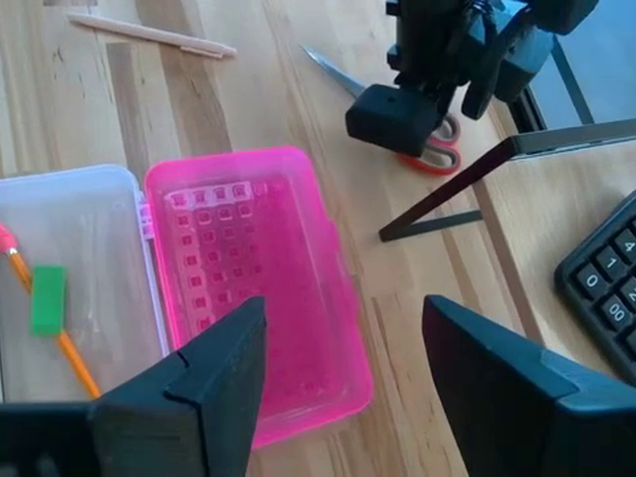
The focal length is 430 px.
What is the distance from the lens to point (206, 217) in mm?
352

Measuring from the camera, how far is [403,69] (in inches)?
13.49

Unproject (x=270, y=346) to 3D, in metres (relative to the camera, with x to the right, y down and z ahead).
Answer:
(-0.037, 0.085, 0.339)

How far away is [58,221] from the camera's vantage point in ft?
1.05

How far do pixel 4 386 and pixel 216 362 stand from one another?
0.983ft

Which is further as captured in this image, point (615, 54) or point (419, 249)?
point (615, 54)

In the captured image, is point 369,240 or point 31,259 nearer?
point 31,259

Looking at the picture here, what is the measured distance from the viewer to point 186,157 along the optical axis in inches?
14.35

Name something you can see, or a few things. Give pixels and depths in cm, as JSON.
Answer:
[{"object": "orange pencil", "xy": [77, 362], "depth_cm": 29.3}]

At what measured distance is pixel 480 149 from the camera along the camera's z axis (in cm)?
46.2

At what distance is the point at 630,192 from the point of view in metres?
0.29

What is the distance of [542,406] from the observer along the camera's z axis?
0.06 metres

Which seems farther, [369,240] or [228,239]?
[369,240]

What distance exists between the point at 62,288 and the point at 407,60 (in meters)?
0.30

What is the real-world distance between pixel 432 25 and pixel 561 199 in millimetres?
151

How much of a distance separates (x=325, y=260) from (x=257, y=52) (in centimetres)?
21.3

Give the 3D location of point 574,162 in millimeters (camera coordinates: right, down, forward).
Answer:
(170, -51, 287)

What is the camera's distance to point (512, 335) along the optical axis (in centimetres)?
8.2
